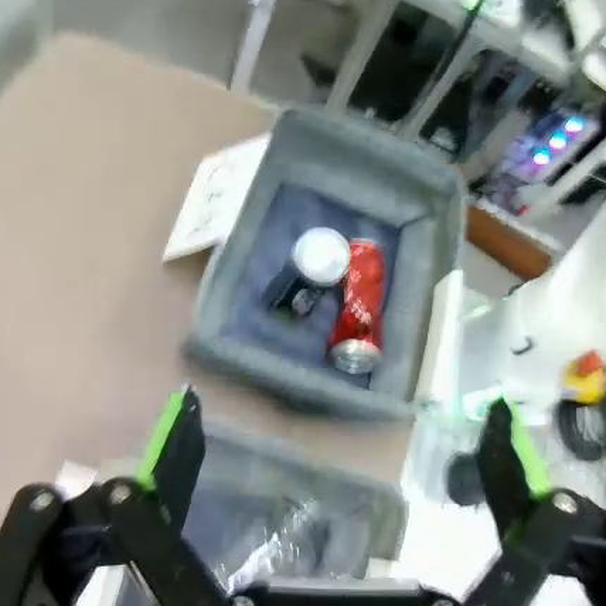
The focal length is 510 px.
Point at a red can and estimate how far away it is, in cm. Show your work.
Location: (356, 347)
Edges: (353, 373), (360, 240)
Span in the image = √((360 - 353)² + (373 - 240)²) = 133 px
Physical span ≈ 14.0 cm
Distance from the camera = focal length × physical span / span in the image = 510 × 14.0 / 133 = 53.7 cm
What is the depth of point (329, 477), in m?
0.413
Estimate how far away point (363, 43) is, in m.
1.470
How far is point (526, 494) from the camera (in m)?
0.099
